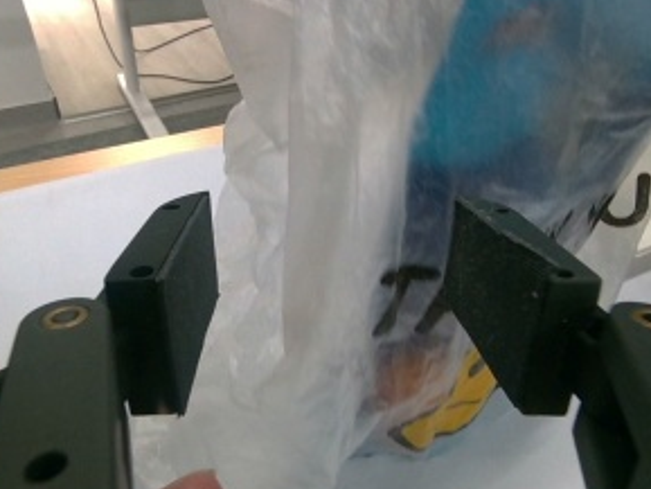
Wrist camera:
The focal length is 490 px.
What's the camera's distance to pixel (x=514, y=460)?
11.4 inches.
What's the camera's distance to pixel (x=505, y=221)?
3.9 inches.
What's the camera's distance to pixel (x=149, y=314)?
3.1 inches.
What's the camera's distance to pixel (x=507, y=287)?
3.6 inches.
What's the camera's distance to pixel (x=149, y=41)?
83.3 inches.
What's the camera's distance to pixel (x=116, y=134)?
62.5 inches.
